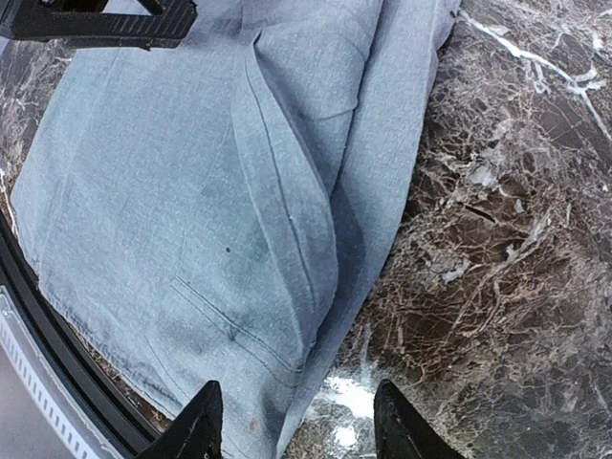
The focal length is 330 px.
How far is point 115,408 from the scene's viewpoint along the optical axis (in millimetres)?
196

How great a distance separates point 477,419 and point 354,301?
0.095 metres

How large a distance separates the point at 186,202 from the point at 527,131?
194mm

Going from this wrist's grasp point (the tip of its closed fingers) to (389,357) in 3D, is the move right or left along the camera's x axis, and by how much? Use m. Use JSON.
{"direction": "right", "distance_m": 0.045}

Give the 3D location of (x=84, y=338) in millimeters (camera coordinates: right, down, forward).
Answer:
(-166, 85, 209)

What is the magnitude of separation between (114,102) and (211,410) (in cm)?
23.4

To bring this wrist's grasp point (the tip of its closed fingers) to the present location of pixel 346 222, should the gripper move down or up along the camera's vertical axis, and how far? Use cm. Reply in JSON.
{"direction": "up", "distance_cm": 5.6}

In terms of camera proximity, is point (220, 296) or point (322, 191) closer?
point (322, 191)

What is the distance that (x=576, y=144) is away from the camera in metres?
0.129

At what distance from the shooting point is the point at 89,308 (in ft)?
0.656

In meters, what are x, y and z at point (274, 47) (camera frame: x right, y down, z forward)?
(-0.011, -0.089, 0.143)

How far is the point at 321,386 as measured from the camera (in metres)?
0.158

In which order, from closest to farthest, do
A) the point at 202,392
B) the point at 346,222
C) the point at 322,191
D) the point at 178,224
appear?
the point at 202,392
the point at 322,191
the point at 346,222
the point at 178,224

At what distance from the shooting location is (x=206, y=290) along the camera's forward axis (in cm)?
17.3

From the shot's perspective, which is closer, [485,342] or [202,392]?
[202,392]

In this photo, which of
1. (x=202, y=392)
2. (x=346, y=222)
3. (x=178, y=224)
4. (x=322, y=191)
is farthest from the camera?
(x=178, y=224)

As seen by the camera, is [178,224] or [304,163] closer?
[304,163]

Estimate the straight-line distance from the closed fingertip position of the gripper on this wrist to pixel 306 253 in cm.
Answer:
5.2

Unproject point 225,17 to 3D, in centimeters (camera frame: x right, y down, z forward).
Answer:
(-5.0, -14.7, 19.1)

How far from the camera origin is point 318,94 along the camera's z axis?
14.7 cm

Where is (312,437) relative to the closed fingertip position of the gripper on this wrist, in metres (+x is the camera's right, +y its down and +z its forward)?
(0.008, 0.063, 0.063)

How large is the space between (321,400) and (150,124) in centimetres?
20.2

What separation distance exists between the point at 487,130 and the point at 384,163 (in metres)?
0.060

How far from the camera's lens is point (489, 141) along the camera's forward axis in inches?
5.67

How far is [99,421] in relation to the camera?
0.200 meters

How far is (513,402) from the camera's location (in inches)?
5.06

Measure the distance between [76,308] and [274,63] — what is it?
0.213 meters
